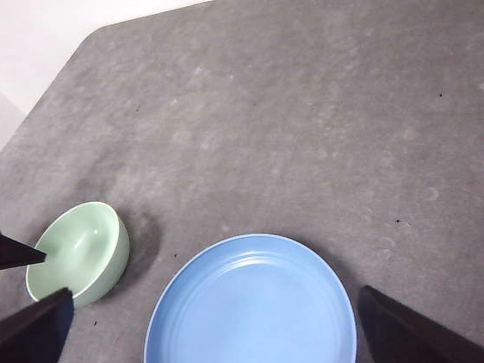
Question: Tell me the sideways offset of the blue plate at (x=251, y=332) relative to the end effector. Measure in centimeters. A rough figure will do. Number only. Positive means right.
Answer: 3

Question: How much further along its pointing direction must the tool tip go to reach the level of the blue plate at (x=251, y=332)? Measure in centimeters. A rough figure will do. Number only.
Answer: 19

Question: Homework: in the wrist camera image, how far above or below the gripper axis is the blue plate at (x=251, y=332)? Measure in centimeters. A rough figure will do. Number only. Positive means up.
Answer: -17

